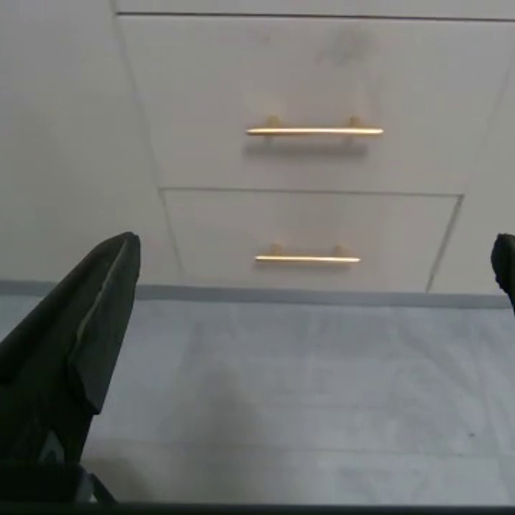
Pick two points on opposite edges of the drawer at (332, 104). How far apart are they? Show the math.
Physical span ≈ 41.8 cm
Edges: (142, 101), (492, 108)
Apparent span = √((492 - 142)² + (108 - 101)²) = 350 px
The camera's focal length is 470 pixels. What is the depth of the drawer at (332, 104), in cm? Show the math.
Distance = focal length × physical span / apparent span = 470 × 41.8 / 350 = 56.1 cm
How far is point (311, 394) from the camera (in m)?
0.737
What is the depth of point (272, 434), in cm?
69.8
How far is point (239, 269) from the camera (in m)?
0.803
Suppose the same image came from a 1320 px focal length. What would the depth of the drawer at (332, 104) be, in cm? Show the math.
Distance = focal length × physical span / apparent span = 1320 × 41.8 / 350 = 157.6 cm
